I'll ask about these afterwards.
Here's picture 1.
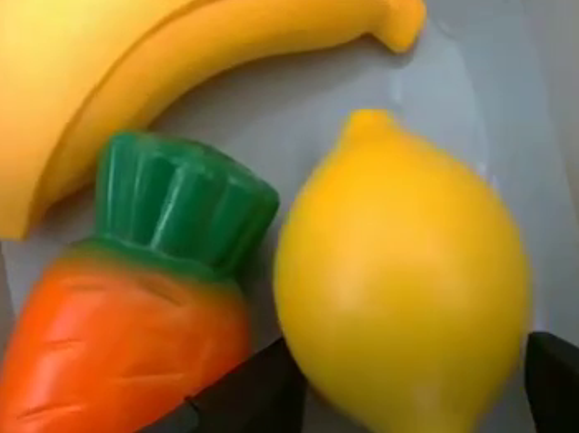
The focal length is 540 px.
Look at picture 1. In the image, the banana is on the left.
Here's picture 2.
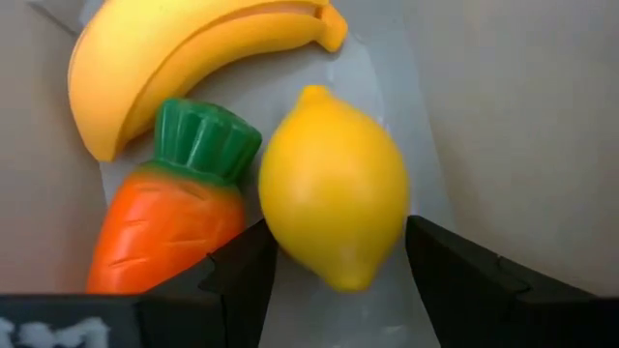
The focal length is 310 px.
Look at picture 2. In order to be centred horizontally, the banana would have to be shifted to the right.
